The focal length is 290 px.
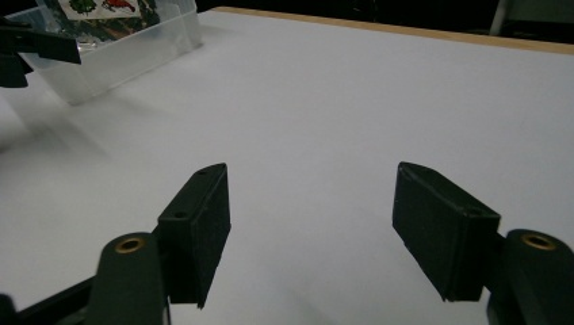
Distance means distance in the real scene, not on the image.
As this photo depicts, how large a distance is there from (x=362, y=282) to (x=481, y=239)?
0.316 feet

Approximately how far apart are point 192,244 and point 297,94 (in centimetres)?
25.4

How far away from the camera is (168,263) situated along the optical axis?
0.069 m

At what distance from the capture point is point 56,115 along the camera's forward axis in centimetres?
35.2

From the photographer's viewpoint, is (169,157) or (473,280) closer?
(473,280)

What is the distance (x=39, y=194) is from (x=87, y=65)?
0.182 meters

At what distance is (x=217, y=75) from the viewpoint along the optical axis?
36.9cm

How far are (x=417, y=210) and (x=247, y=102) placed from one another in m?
0.249

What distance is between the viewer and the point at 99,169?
0.857 ft

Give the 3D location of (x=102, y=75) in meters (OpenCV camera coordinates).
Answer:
(-0.233, -0.112, 0.370)

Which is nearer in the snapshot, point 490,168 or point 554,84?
point 490,168

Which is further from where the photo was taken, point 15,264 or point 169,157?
point 169,157

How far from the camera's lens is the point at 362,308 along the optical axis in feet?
0.471

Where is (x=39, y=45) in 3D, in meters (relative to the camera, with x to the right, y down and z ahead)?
(-0.224, -0.108, 0.266)

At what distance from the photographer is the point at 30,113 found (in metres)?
0.368

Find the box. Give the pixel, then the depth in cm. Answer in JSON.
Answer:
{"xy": [114, 57], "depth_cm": 37.2}

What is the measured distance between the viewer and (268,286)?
0.159 meters

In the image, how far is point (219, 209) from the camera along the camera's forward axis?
8.7cm
